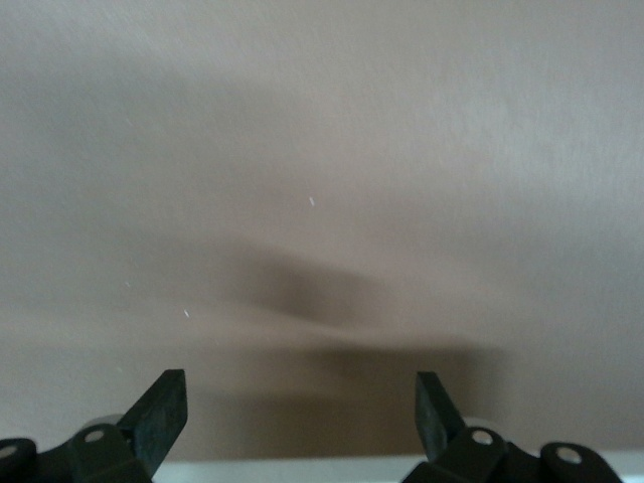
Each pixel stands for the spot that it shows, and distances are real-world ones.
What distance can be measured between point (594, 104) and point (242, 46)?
6.34 inches

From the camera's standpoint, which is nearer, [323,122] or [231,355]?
[323,122]

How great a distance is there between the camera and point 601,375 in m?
0.217

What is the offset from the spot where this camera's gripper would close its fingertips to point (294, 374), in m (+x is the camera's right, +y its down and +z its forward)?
(-0.008, 0.013, 0.062)

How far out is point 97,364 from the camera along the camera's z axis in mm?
231

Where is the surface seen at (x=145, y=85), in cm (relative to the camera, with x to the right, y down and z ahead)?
(-8.4, -7.5, 18.1)

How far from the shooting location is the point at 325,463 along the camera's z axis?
0.245 metres

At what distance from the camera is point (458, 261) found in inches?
7.89

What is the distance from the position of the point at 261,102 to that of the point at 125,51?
0.066m

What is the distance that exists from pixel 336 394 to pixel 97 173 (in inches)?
6.97

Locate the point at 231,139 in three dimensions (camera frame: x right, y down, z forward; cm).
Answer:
(-4.5, -5.1, 18.7)

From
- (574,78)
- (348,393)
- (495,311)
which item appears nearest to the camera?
(574,78)

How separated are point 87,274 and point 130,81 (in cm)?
10.6

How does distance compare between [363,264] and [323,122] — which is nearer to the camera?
[323,122]

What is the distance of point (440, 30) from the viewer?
0.554 feet

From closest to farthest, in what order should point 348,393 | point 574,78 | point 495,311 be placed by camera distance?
1. point 574,78
2. point 495,311
3. point 348,393

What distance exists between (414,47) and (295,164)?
74 millimetres

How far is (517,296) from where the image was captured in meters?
0.205

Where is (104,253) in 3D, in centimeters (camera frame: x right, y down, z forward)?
(-11.9, 0.4, 20.8)

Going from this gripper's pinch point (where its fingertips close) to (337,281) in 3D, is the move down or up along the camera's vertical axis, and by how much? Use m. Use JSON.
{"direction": "up", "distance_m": 0.043}

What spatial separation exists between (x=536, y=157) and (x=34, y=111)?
24.2 centimetres

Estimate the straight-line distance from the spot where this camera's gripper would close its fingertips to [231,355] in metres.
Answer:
0.074

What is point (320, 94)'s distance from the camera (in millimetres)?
179

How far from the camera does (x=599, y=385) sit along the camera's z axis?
0.219 m

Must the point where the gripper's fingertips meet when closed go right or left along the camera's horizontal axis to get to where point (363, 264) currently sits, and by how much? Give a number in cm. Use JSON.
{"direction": "right", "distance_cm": 3.0}

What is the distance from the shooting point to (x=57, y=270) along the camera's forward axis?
0.213m

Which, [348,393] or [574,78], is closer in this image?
[574,78]
